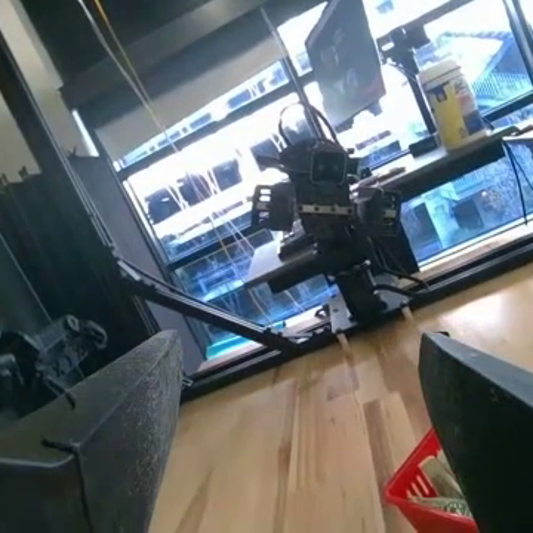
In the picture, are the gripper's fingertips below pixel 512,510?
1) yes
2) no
2) no

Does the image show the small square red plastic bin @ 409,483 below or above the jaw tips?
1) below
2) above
1) below

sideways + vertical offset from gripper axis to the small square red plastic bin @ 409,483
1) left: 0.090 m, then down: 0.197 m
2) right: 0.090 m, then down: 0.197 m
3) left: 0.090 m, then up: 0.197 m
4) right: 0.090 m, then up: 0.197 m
2) right: 0.090 m, then down: 0.197 m

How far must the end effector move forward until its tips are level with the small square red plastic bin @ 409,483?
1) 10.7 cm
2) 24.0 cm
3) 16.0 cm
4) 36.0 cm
3) 16.0 cm

